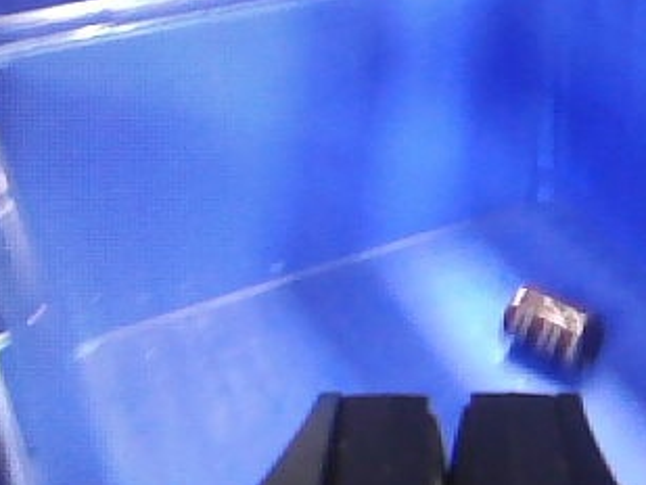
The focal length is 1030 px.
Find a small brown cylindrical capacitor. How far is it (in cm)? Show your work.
Position in the image: (550, 329)
Endpoints: (508, 306), (597, 351)
Apparent size = sqrt((597 - 508)**2 + (351 - 306)**2) = 100 px
Physical size ~ 4.8 cm
Distance from the camera = focal length * physical size / apparent size = 1030 * 4.8 / 100 = 49.4 cm
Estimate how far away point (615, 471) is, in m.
0.444
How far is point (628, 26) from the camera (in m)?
0.528
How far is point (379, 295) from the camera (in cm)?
55.2
